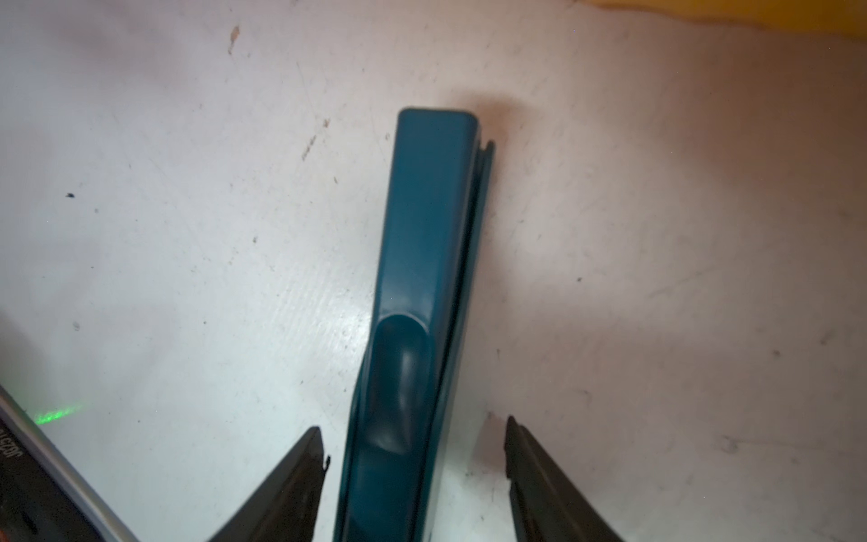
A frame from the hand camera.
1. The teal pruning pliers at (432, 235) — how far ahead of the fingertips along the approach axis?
0.014 m.
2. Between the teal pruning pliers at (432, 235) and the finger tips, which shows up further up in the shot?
The teal pruning pliers at (432, 235).
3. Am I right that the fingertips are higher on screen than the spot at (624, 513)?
Yes.
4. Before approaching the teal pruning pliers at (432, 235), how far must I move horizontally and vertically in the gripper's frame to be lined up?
0.002 m to the right, 0.059 m up.
